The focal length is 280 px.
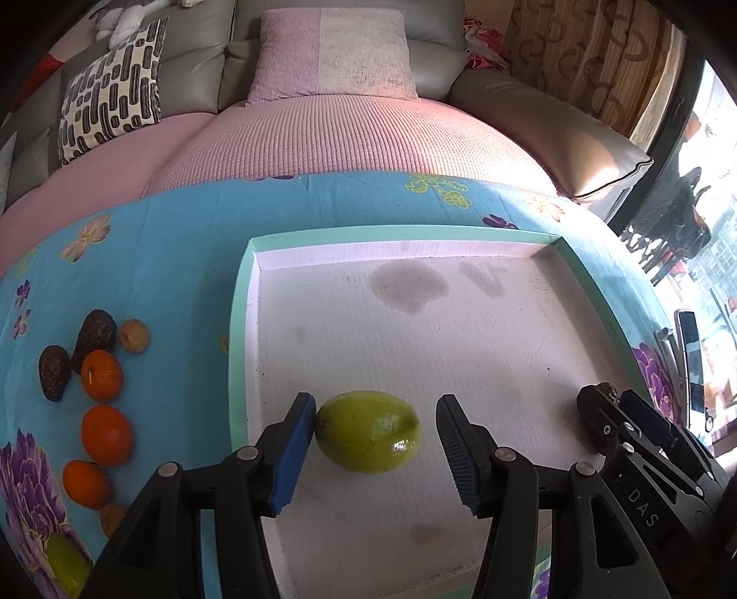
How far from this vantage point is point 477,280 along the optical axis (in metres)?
0.220

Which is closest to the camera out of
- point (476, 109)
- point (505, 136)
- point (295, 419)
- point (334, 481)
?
point (295, 419)

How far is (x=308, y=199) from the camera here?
9.85 inches

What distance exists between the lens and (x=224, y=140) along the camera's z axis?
33.1cm

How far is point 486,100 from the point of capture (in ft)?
1.805

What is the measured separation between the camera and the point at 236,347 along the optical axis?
0.137 metres

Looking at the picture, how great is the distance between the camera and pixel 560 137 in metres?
0.398

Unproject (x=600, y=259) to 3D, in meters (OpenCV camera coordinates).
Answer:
(0.308, -0.089, 0.284)

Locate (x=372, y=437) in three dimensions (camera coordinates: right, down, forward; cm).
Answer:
(0.0, 3.9, 9.4)

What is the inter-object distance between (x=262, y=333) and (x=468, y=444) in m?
0.140

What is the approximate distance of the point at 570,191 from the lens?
41.3cm

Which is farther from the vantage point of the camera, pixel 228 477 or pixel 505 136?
pixel 505 136

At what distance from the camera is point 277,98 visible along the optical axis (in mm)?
456

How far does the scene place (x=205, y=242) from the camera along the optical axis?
208 millimetres

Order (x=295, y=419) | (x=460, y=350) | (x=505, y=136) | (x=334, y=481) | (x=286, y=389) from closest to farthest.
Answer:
(x=295, y=419) → (x=334, y=481) → (x=286, y=389) → (x=460, y=350) → (x=505, y=136)

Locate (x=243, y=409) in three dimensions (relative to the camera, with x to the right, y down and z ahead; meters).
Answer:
(-0.063, 0.041, 0.123)

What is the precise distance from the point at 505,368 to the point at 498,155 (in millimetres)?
418

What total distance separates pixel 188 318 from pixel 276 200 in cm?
14.3

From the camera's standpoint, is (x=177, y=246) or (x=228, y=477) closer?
(x=228, y=477)

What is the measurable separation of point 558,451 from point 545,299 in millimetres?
135

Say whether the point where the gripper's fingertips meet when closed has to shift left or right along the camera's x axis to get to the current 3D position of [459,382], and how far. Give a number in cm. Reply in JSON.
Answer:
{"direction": "right", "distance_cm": 5.4}

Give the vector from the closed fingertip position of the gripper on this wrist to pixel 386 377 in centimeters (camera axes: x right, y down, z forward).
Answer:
(0.8, -0.4, 3.6)

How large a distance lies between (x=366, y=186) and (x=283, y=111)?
0.320 m

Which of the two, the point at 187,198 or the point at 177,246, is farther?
the point at 187,198

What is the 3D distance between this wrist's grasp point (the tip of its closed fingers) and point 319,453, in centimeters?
4.4

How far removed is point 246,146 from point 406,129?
250 millimetres

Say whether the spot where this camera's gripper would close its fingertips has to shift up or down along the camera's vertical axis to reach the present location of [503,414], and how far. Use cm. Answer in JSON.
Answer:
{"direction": "down", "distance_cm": 2.2}
